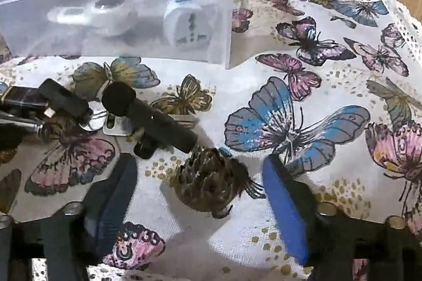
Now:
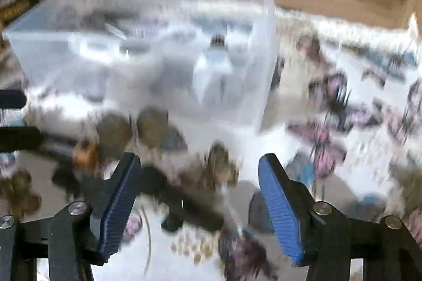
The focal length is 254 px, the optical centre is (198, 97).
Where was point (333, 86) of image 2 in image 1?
[302, 29]
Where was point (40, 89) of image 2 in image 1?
[21, 58]
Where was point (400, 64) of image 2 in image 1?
[370, 11]
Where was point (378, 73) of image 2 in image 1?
[348, 19]
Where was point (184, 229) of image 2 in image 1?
[158, 153]
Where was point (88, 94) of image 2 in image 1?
[66, 54]
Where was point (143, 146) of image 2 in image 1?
hidden
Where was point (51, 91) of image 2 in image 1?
[32, 58]
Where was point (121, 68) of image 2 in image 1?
[94, 17]
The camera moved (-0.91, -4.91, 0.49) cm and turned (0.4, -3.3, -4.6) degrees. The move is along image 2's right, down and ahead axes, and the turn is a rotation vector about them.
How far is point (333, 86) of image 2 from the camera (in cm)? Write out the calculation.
Match in image 1: (302, 29)
Lens distortion: too large to triangulate
Depth: about 22.9 cm
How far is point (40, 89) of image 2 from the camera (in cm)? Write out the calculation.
Match in image 1: (21, 58)
Lens distortion: too large to triangulate
Depth: about 23.7 cm
